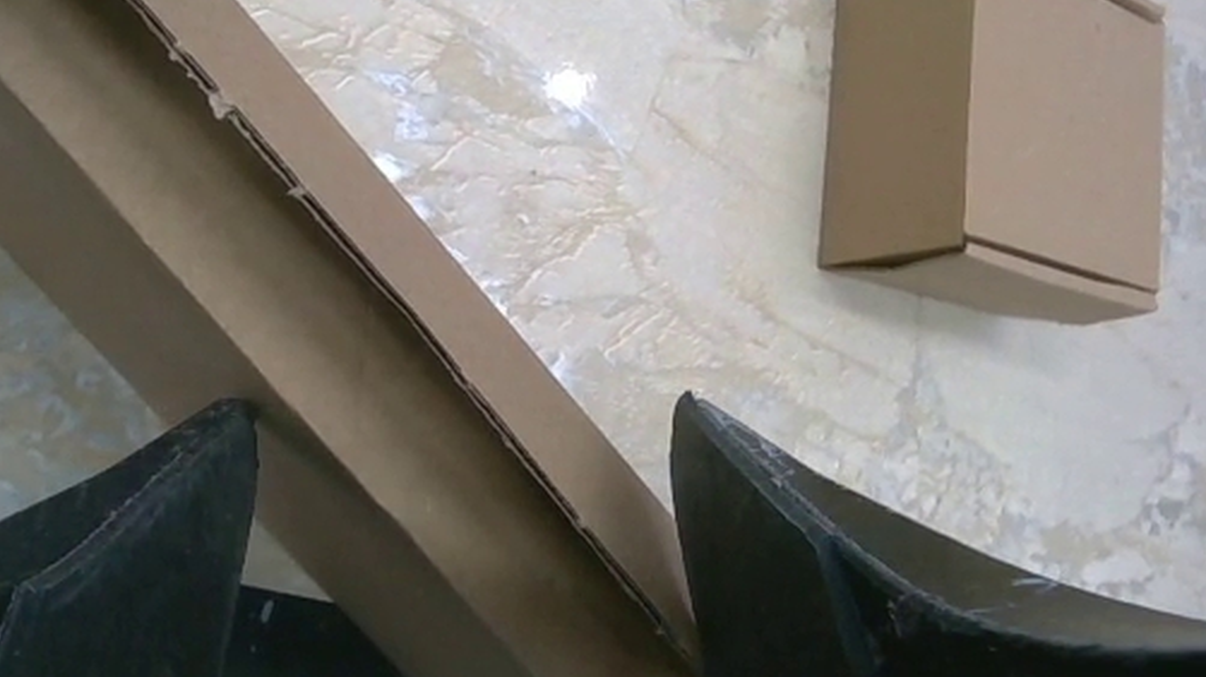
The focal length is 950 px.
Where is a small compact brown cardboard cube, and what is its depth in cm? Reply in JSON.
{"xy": [993, 145], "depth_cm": 30.0}
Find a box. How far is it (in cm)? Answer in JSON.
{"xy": [106, 109], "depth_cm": 12.2}
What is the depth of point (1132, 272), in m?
0.326
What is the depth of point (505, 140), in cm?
29.6
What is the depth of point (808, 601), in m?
0.089
